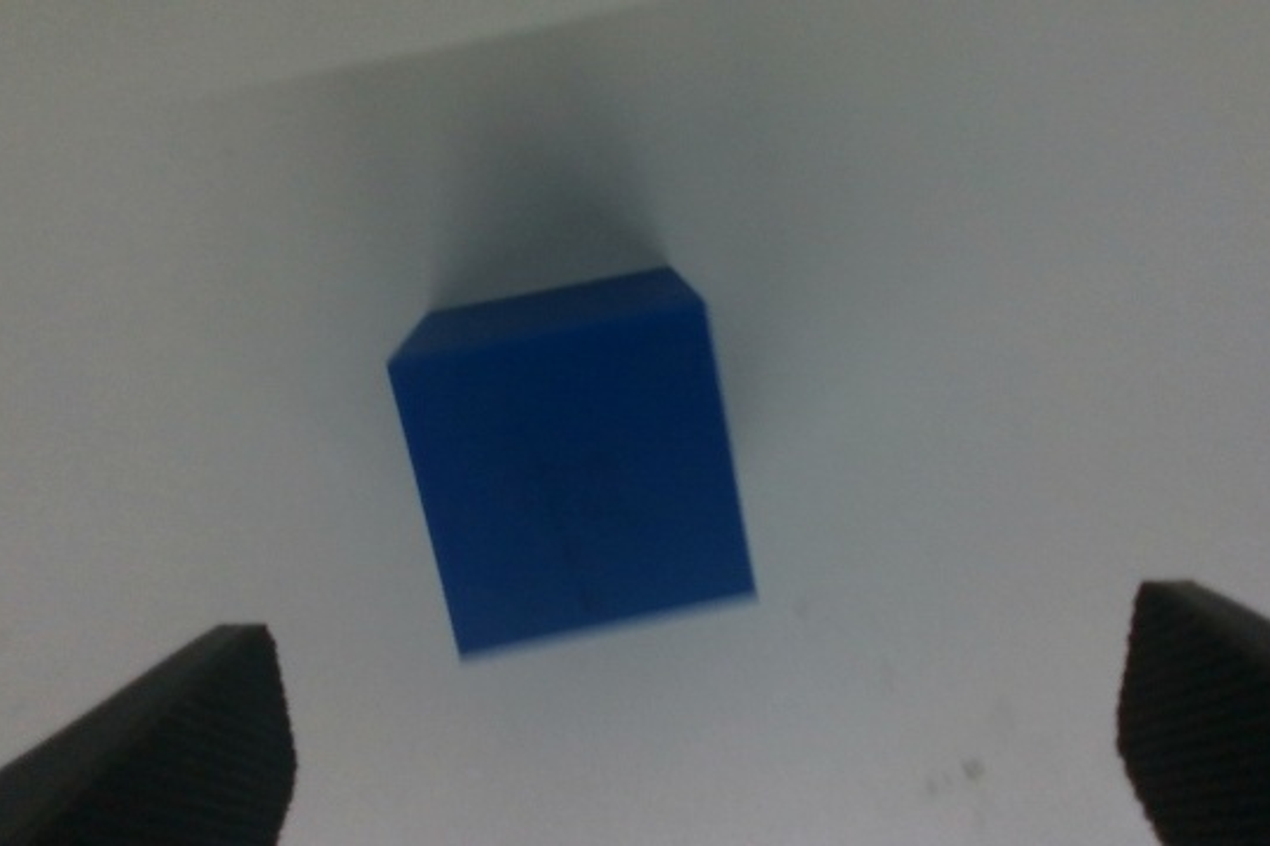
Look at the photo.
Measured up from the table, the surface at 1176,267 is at 0 mm.
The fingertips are 109 mm off the table.
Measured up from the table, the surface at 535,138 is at 0 mm.
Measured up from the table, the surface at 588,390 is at 53 mm.
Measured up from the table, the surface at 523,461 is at 57 mm.
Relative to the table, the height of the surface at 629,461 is 56 mm.
